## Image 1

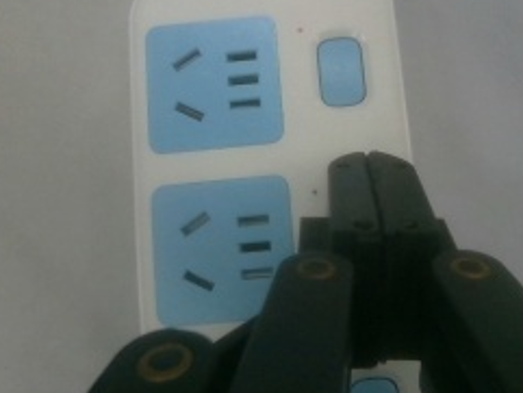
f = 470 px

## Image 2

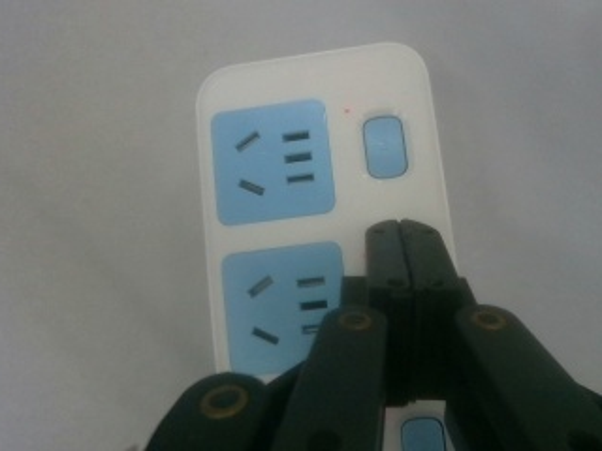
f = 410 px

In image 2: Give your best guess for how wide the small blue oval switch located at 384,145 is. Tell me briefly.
The width of the small blue oval switch located at 384,145 is 0.4in.
